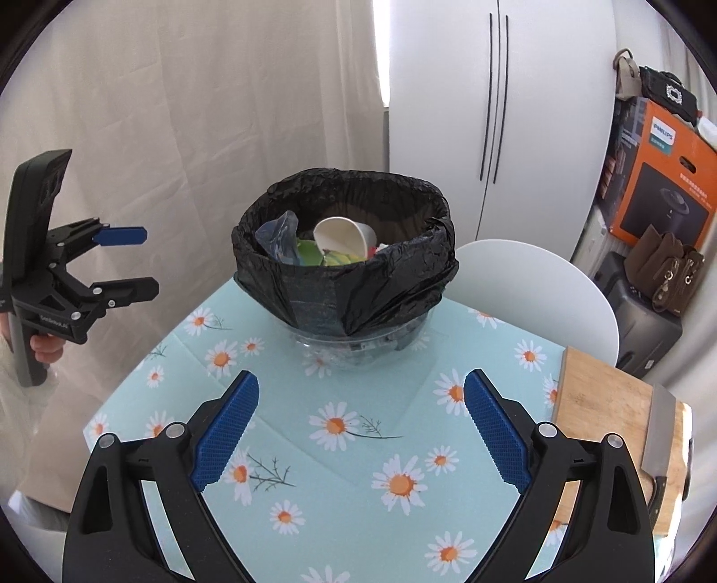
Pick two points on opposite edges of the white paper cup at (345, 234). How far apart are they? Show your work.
True span: about 4.7 cm
Endpoints: (343, 253), (347, 218)
Span in pixels = sqrt((347 - 343)^2 + (253 - 218)^2) = 35 px
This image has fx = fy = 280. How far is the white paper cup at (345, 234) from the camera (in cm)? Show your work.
Distance = focal length * true span / span in pixels = 280 * 4.7 / 35 = 37.6 cm
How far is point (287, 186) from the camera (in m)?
0.354
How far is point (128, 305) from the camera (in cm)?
14.1
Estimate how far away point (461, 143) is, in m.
1.013
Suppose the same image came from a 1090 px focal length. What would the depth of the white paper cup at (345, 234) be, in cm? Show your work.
Distance = focal length * true span / span in pixels = 1090 * 4.7 / 35 = 146.4 cm
